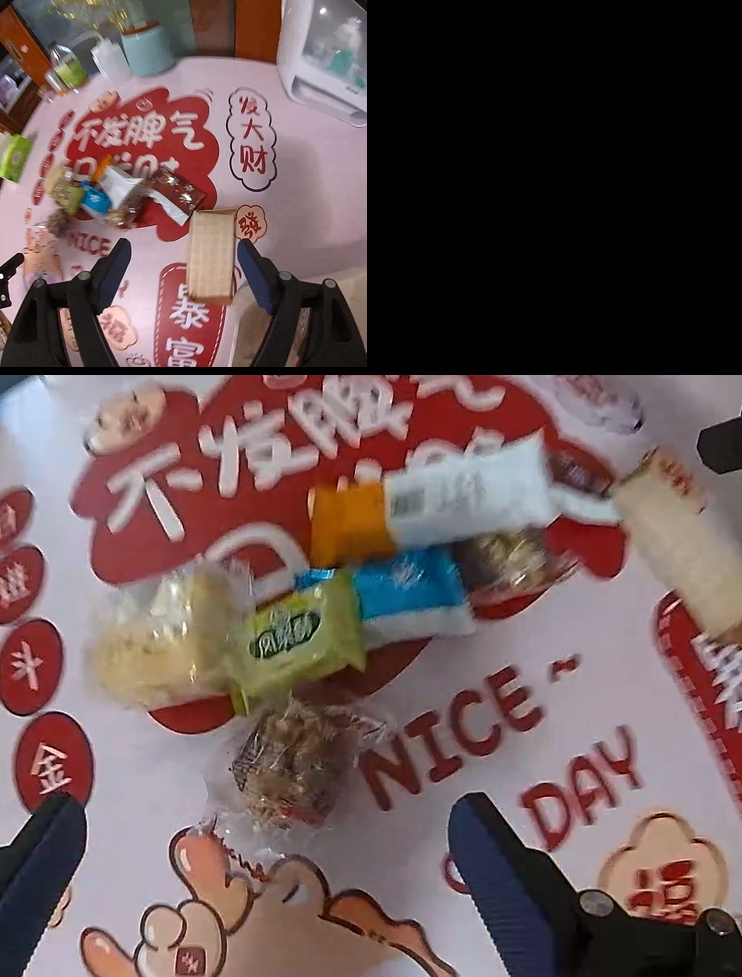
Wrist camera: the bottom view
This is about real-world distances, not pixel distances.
Question: Tell me the distance between the point at (x=328, y=609) and the point at (x=608, y=772).
Answer: ~0.157 m

Question: the depth at the point at (x=247, y=601)?
Answer: ~0.224 m

Question: Which one is less deep in the scene, the point at (x=227, y=421) or the point at (x=328, y=609)?
Answer: the point at (x=328, y=609)

Question: Find the distance between the point at (x=457, y=968) and the camera.
Answer: ~0.194 m

Question: Which one is more distant from the lens: the point at (x=608, y=772) or the point at (x=255, y=791)?
Answer: the point at (x=608, y=772)

Question: what depth is the point at (x=427, y=525) at
Answer: ~0.229 m

Question: distance from the point at (x=227, y=421) to the point at (x=457, y=968)?
Answer: ~0.352 m

